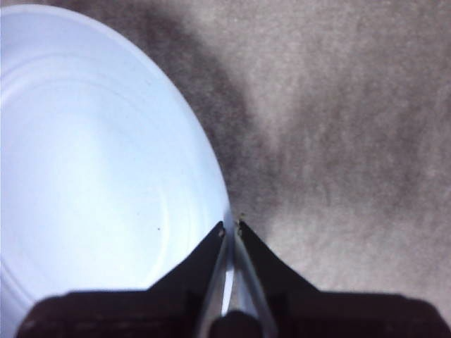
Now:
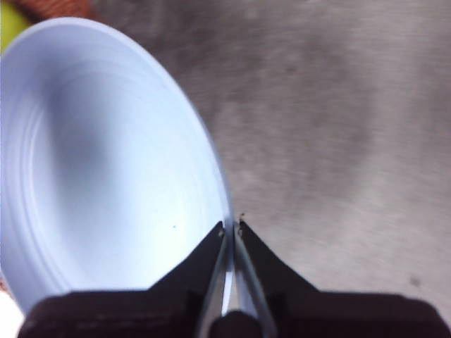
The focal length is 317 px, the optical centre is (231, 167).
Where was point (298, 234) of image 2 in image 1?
hidden
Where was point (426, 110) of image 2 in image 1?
[308, 114]
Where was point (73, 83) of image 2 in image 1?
out of view
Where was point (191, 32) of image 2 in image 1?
out of view
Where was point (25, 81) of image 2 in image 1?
out of view
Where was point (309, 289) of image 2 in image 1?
on the gripper
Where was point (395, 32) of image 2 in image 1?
out of view
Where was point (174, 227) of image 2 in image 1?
moved
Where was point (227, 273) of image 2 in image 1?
moved
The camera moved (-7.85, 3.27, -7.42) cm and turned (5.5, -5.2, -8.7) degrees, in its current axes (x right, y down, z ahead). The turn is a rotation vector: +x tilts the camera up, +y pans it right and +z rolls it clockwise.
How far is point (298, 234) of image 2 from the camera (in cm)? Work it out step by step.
In image 1: hidden, so can't triangulate
Depth ≈ 24.0 cm
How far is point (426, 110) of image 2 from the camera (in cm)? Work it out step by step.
In image 1: (308, 114)
Lens distortion: small
Corrected for the turn = (308, 114) rotated by (-5.5, 5.2, 8.7) degrees = (343, 158)
Disparity in x = 343 − 426 = -83 px
Pixels from centre = 343 − 231 = 112 px
Depth = (focal length × move right − pixels from centre × move ahead) ÷ disparity = (317 × (-7.85) − 112 × (-7.42)) ÷ (-83) = (-2488.45 − (-831.04)) ÷ (-83) = -1657.41 ÷ (-83) = 20.0 cm
